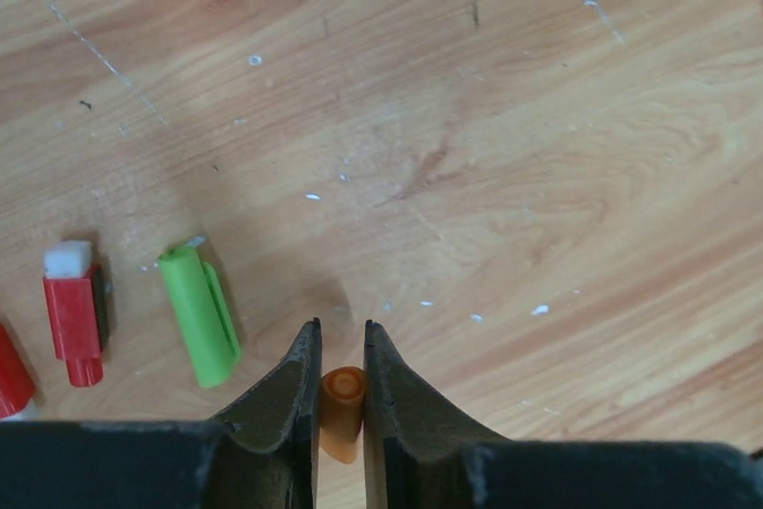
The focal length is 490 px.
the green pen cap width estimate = 1.4cm
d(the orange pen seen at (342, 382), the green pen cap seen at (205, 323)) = 4.5cm
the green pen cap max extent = 4.2cm
